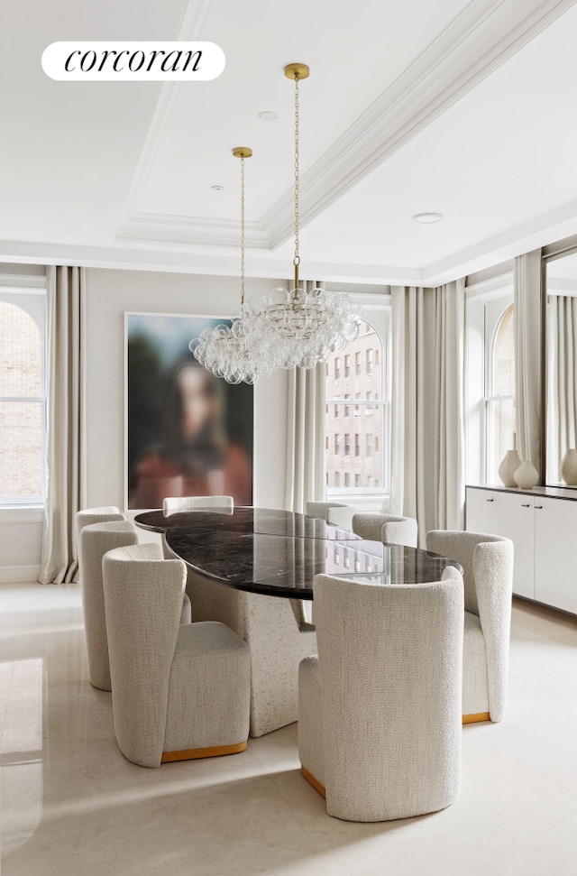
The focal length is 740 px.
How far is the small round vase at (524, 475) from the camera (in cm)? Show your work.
Opposite edges: (526, 461), (526, 490)
Physical size ≈ 22.4 cm
Size in the image = 490 - 461 = 29 px
Depth = focal length * physical size / size in the image = 740 * 22.4 / 29 = 571.6 cm
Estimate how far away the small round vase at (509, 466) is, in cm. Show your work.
Opposite edges: (513, 449), (506, 487)
Physical size ≈ 31.0 cm
Size in the image = sqrt((513 - 506)^2 + (487 - 449)^2) = 39 px
Depth = focal length * physical size / size in the image = 740 * 31.0 / 39 = 588.2 cm
